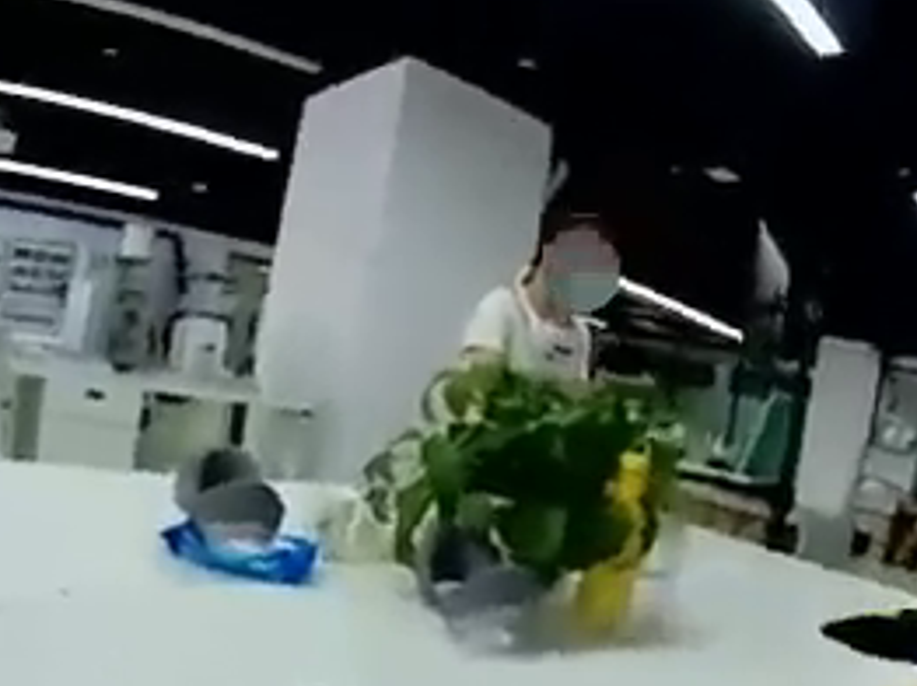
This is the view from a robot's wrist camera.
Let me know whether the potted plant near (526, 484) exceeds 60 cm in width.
nope
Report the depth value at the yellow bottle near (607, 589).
Depth: 81.3 cm.
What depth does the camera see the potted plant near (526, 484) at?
Looks like 79.9 cm.
